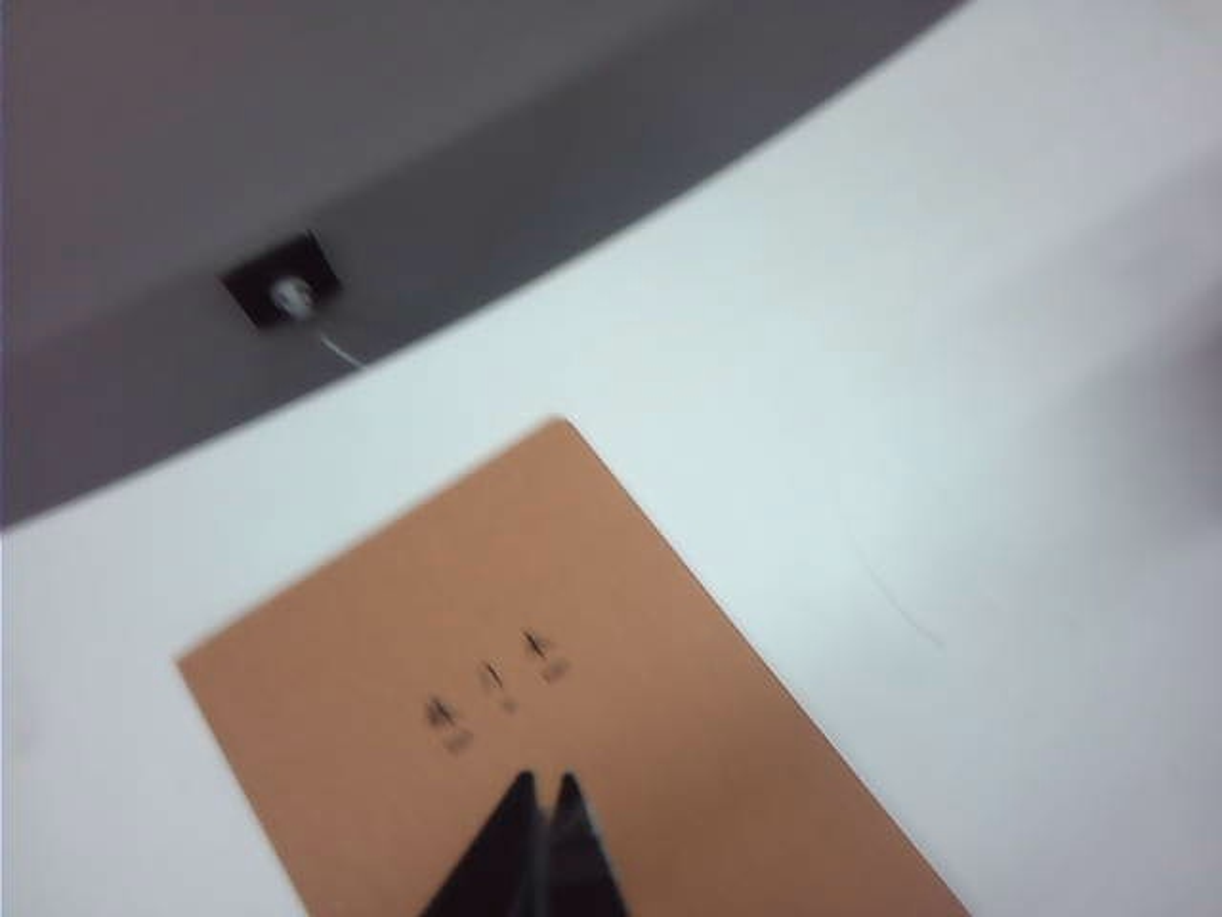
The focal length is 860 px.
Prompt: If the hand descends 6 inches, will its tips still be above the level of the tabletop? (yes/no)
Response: Yes.

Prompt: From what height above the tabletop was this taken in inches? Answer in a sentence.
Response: The camera is at 13.3 inches.

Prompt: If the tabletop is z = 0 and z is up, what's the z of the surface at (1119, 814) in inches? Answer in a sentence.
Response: It's 0.0 inches up.

